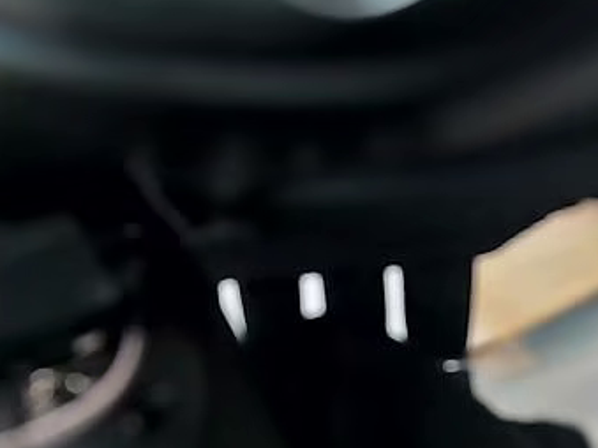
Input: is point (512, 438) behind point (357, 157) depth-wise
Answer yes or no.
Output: yes
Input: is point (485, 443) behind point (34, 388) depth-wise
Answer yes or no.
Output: yes
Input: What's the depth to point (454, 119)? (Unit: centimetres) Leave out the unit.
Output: 6.0
